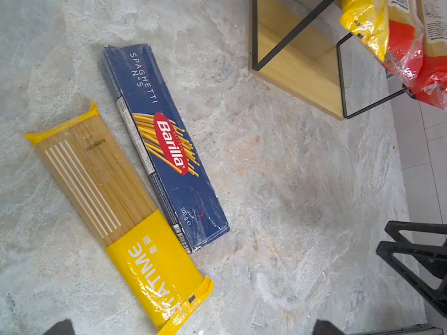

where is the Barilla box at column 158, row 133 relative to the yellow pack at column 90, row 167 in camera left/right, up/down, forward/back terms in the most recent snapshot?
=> Right by 2.8 in, then up by 1.7 in, then forward by 1.7 in
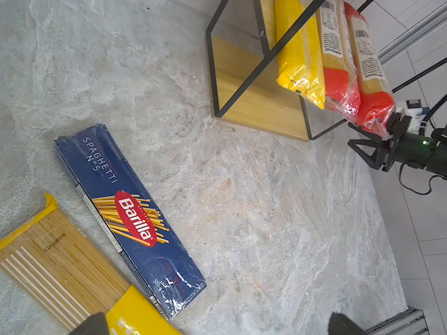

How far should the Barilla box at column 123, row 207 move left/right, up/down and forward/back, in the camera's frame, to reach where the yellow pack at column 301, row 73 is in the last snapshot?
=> Right by 9.7 in, then up by 7.0 in, then forward by 0.7 in
